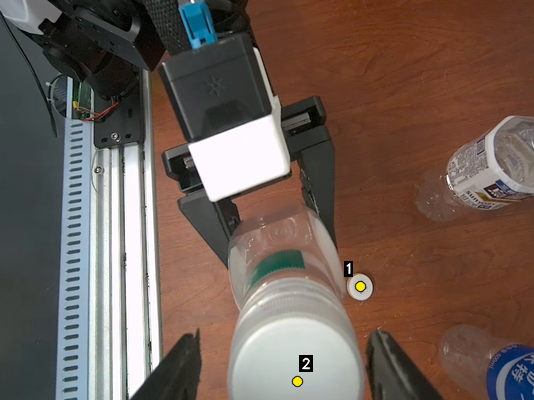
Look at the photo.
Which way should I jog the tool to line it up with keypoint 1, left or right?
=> Right.
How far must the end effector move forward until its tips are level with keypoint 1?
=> 8.4 inches.
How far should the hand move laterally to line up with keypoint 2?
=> Right: 0.1 inches.
